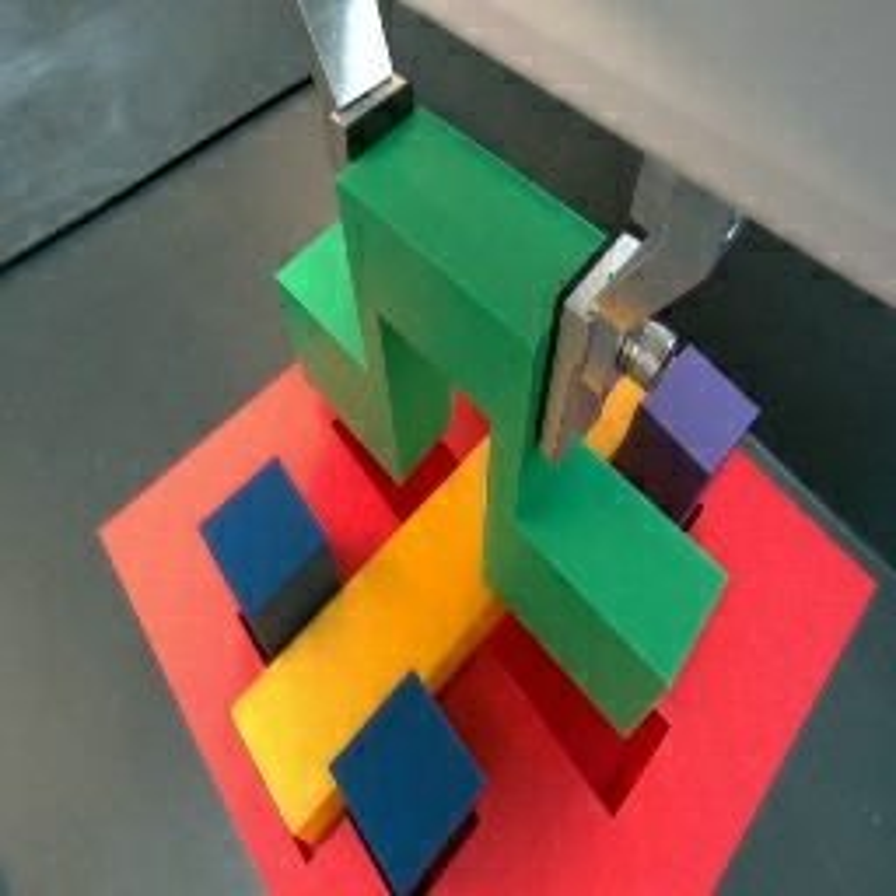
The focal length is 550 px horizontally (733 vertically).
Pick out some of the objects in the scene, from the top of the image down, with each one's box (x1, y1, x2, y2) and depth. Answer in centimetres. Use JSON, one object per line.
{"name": "purple block", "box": [612, 346, 760, 522], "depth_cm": 18.6}
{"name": "red board", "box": [102, 368, 875, 896], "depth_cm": 21.9}
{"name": "yellow block", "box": [234, 444, 504, 844], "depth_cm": 18.7}
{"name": "blue block", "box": [200, 458, 340, 658], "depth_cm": 16.8}
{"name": "blue block", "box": [332, 672, 486, 896], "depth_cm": 14.1}

